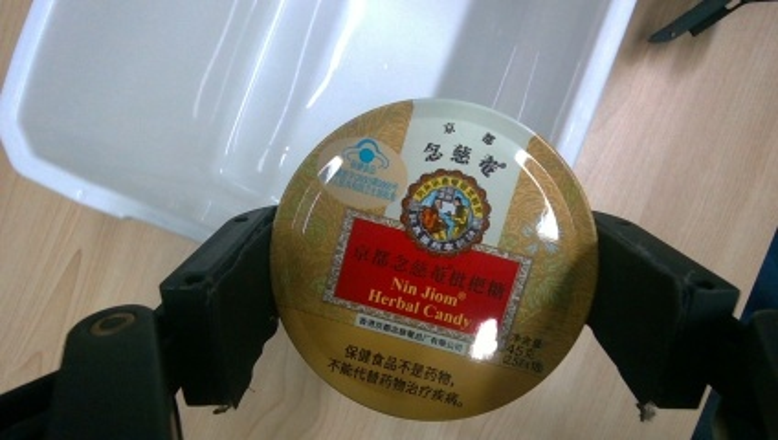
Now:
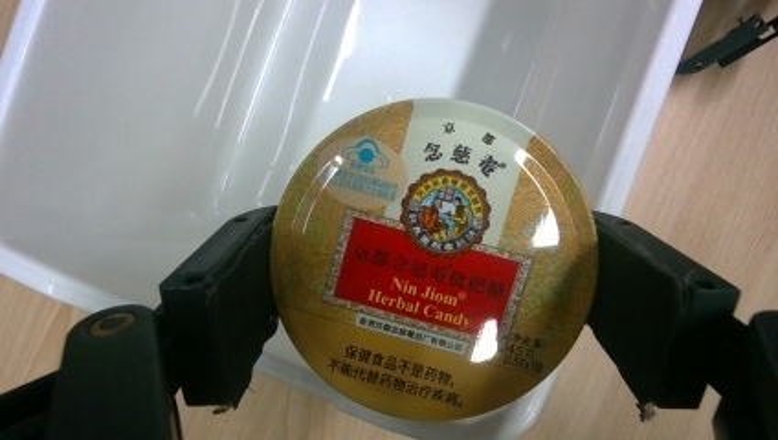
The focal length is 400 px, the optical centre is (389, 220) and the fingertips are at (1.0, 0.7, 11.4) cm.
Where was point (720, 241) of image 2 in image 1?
[694, 202]
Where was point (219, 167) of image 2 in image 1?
[221, 138]
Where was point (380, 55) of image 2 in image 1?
[373, 51]
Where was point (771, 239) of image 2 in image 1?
[742, 199]
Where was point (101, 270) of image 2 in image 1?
[124, 189]
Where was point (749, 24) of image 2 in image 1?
out of view
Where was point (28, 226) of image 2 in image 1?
[56, 145]
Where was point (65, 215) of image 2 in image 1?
[87, 144]
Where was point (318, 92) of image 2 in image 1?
[314, 82]
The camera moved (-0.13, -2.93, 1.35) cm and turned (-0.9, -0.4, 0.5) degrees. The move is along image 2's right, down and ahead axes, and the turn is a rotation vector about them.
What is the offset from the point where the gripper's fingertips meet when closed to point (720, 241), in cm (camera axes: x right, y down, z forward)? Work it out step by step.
Same point in image 1: (694, 202)
Lens distortion: small
With the camera's turn undone = (694, 202) rotated by (0.9, 0.4, -0.5) degrees = (699, 193)
Disparity in y = 193 - 241 = -48 px
Pixels from centre = 193 - 220 = -27 px
Depth = (focal length · move down - pixels from centre · move ahead) / disparity = (400 · (-2.93) - (-27) · 1.35) / (-48) = (-1172 - (-36.45)) / (-48) = -1135.55 / (-48) = 23.7 cm
Right of the camera ≈ 19.9 cm
Down from the camera ≈ 1.2 cm
From the fingertips = (right, down, depth) - fingertips = (19.9, 1.2, 23.7) - (1.0, 0.7, 11.4) = (18.9, 0.5, 12.3) cm
Between the fingers? no
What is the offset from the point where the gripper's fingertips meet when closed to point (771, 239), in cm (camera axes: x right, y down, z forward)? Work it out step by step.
Same point in image 1: (742, 199)
Lens distortion: small
With the camera's turn undone = (742, 199) rotated by (0.9, 0.4, -0.5) degrees = (747, 189)
Disparity in y = 189 - 239 = -50 px
Pixels from centre = 189 - 220 = -31 px
Depth = (focal length · move down - pixels from centre · move ahead) / disparity = (400 · (-2.93) - (-31) · 1.35) / (-50) = (-1172 - (-41.85)) / (-50) = -1130.15 / (-50) = 22.6 cm
Right of the camera ≈ 21.8 cm
Down from the camera ≈ 1.1 cm
From the fingertips = (right, down, depth) - fingertips = (21.8, 1.1, 22.6) - (1.0, 0.7, 11.4) = (20.8, 0.4, 11.2) cm
Between the fingers? no
